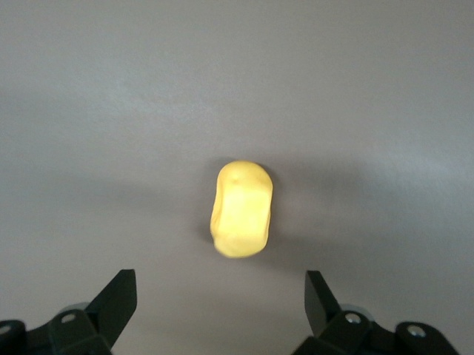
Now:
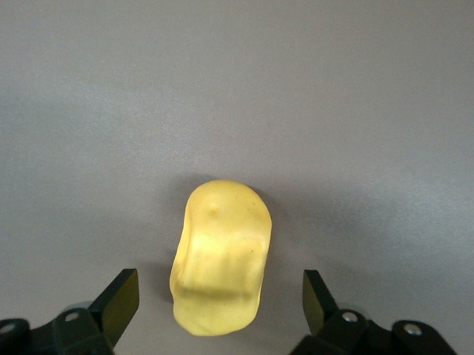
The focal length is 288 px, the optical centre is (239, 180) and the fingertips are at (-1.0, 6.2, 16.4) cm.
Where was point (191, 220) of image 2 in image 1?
[222, 187]
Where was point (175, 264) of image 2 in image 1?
[213, 215]
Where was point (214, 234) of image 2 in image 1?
[236, 195]
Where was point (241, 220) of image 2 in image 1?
[253, 185]
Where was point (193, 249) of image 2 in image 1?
[224, 205]
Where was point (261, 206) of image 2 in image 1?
[265, 176]
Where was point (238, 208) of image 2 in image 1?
[251, 178]
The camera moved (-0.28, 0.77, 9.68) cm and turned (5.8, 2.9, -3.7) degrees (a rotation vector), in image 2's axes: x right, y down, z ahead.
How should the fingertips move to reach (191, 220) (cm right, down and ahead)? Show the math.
Same point in image 1: (222, 187)
Lens distortion: small
Without the rotation = (222, 187) rotated by (-5.8, -2.9, 3.7) degrees = (206, 215)
Disparity in x = 206 - 191 = 15 px
Pixels from centre = 206 - 239 = -33 px
Depth = (focal length * move right - pixels from centre * move ahead) / disparity = (288 * (-0.28) - (-33) * 9.68) / 15 = (-80.64 - (-319.44)) / 15 = 238.8 / 15 = 15.9 cm
Right of the camera = (x - centre x) * depth / focal length = (191 - 239) * 15.9 / 288 = -2.7 cm
Down from the camera = (y - centre y) * depth / focal length = (220 - 180) * 15.9 / 288 = 2.2 cm
From the fingertips = (right, down, depth) - fingertips = (-2.7, 2.2, 15.9) - (-1.0, 6.2, 16.4) = (-1.7, -4.0, -0.5) cm
Between the fingers? no
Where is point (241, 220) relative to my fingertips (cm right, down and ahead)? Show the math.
Same point in image 1: (253, 185)
Lens distortion: small
Without the rotation = (253, 185) rotated by (-5.8, -2.9, 3.7) degrees = (237, 215)
Disparity in y = 215 - 220 = -5 px, too small to triangulate
Estimated depth ≈ 14.7 cm
Right of the camera = (x - centre x) * depth / focal length = (241 - 239) * 14.7 / 288 = 0.1 cm
Down from the camera = (y - centre y) * depth / focal length = (220 - 180) * 14.7 / 288 = 2.0 cm
From the fingertips = (right, down, depth) - fingertips = (0.1, 2.0, 14.7) - (-1.0, 6.2, 16.4) = (1.1, -4.2, -1.7) cm
Between the fingers? no
